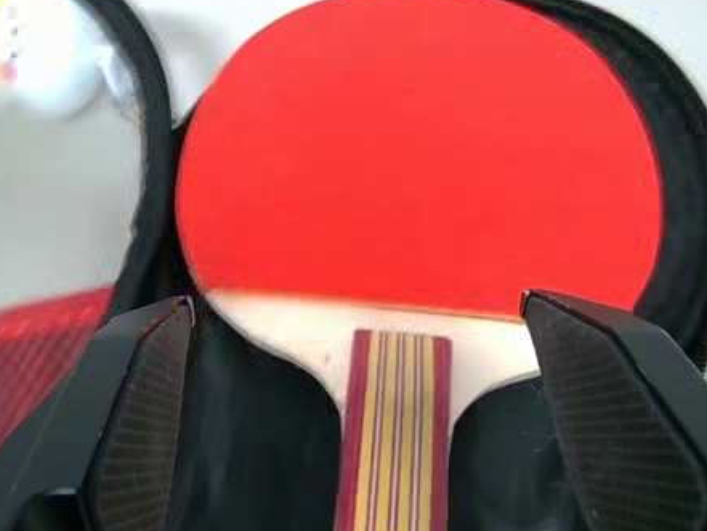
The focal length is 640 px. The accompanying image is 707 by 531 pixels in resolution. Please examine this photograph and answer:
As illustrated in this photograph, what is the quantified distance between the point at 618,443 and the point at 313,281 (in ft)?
0.367

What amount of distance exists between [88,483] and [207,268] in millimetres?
124

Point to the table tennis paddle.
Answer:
(416,166)

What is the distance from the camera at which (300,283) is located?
0.589 ft

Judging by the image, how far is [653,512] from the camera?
2.83 inches

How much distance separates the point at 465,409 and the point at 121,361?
0.106 meters

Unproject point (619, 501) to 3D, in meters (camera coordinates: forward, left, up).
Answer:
(0.078, -0.031, -0.028)

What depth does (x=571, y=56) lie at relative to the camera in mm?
218

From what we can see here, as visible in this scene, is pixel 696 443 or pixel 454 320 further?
pixel 454 320

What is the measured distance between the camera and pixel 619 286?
0.570 ft

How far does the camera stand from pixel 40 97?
0.829 feet

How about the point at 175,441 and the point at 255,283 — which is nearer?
the point at 175,441

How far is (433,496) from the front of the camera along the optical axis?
5.41 inches

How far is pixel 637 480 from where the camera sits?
75mm

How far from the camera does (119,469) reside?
0.211ft

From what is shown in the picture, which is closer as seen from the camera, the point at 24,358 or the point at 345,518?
the point at 345,518

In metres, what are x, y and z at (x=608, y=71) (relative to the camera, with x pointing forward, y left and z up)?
(0.213, -0.082, 0.063)

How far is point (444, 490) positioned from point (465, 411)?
3.3 centimetres
